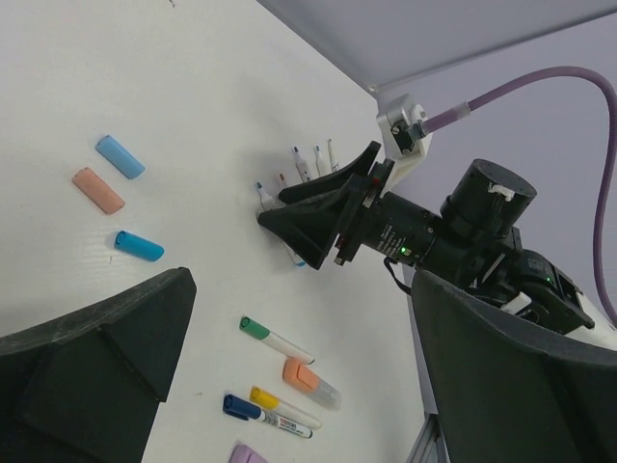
1. Please tell me the depth of the point at 254,40 as seen from the camera.
424 mm
2. Tell me the distance from the viewpoint to the point at 180,52.
320 mm
3. Taking depth into account, what's the distance between the point at 542,108 and the point at 200,424?
778 mm
4. depth of the point at 244,272
351 mm
5. Guess how far the point at 200,424 is from the lens.
282 mm
